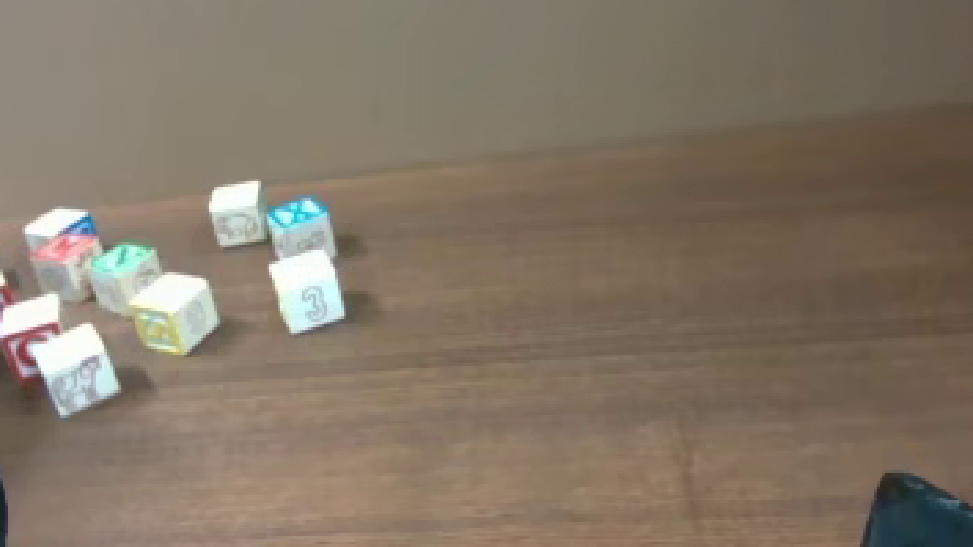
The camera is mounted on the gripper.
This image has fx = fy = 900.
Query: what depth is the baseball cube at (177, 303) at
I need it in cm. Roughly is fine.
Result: From where the picture was taken, the baseball cube at (177, 303) is about 46 centimeters away.
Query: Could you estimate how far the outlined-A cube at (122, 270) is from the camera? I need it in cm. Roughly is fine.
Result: The camera is separated from the outlined-A cube at (122, 270) by 50 centimeters.
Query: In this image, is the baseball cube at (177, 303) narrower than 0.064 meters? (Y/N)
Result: Y
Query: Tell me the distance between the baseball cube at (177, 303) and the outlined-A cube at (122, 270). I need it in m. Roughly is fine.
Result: The vector from the baseball cube at (177, 303) to the outlined-A cube at (122, 270) has a length of 0.06 meters.
